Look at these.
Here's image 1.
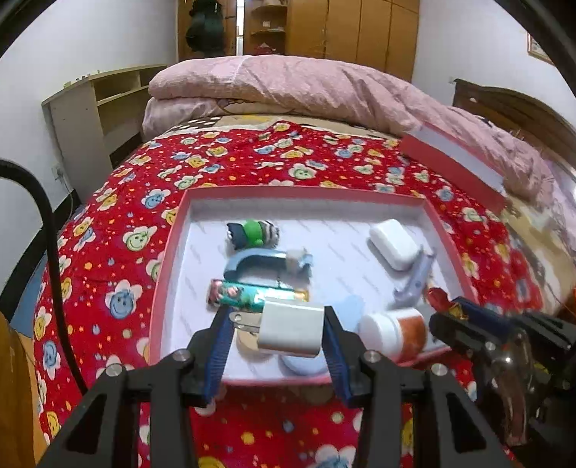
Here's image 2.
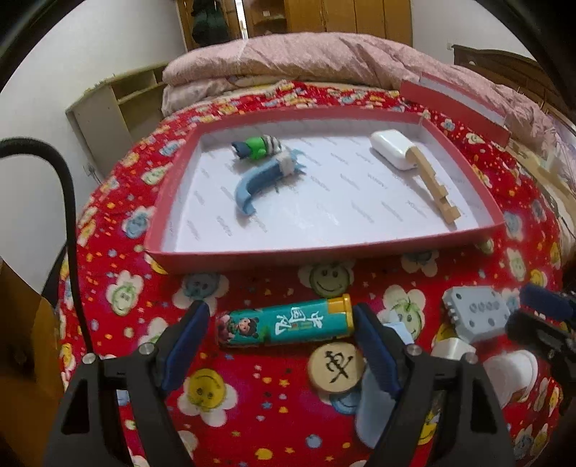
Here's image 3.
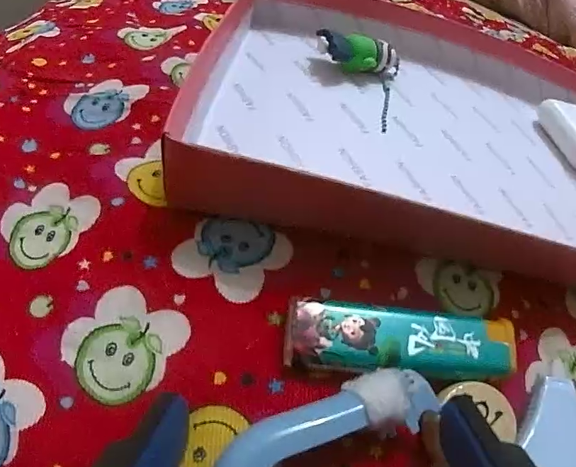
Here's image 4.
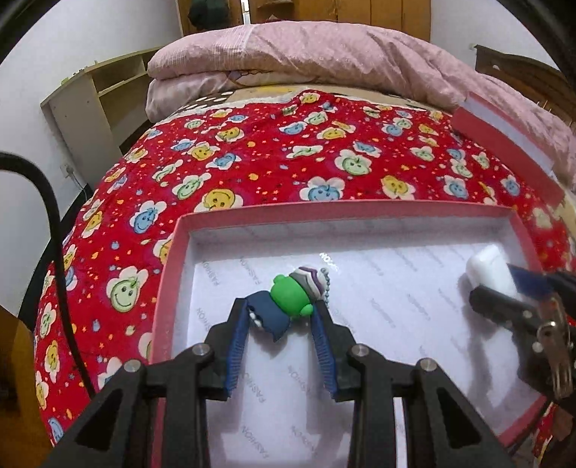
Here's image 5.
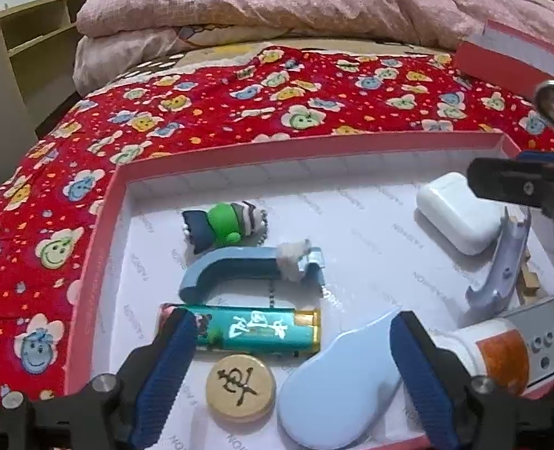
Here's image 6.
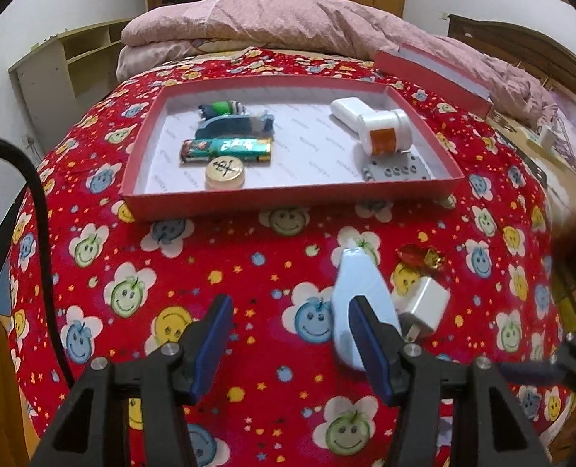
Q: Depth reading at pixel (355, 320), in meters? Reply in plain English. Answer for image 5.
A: Looks like 0.163 m.
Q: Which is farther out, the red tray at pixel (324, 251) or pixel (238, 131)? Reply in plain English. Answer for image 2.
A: The more distant is pixel (238, 131).
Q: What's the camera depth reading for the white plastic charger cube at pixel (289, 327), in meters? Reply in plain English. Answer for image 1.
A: 0.098 m, roughly.
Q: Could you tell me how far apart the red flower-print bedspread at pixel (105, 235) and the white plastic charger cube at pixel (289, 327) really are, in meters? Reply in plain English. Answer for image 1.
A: Around 0.242 m.
